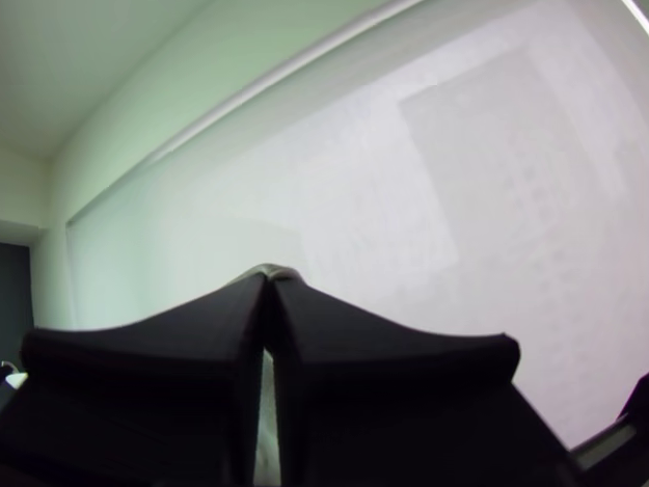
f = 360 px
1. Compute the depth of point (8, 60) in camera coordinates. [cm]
76.9cm
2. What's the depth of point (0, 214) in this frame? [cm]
111.7cm
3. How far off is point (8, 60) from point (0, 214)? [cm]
73.0cm
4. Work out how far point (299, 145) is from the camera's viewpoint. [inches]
28.6in
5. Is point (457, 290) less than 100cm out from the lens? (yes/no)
yes
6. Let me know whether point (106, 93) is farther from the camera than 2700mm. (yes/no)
no
